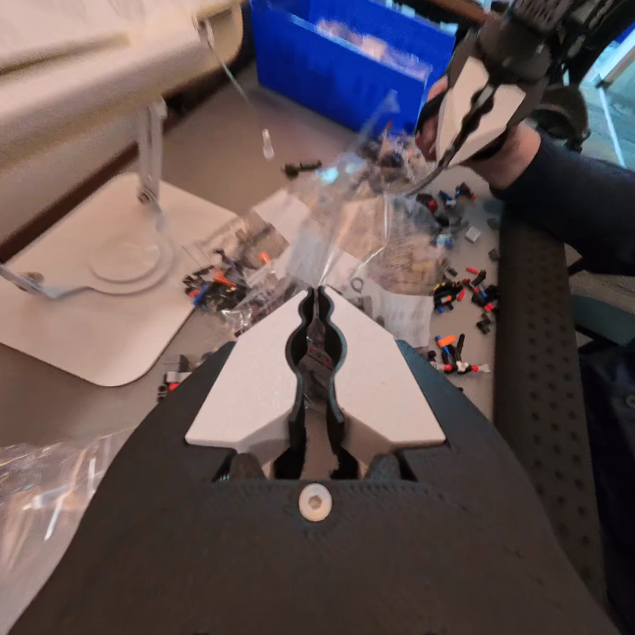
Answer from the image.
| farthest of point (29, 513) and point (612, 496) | point (612, 496) |
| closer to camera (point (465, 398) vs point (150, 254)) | point (465, 398) |
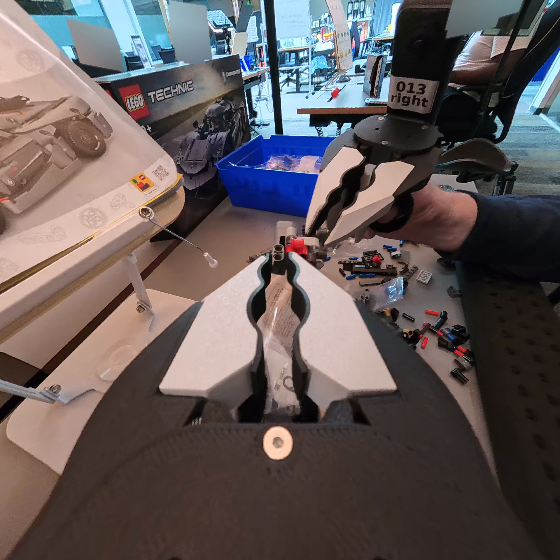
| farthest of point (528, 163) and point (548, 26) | point (528, 163) |
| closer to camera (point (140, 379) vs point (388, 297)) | point (140, 379) |
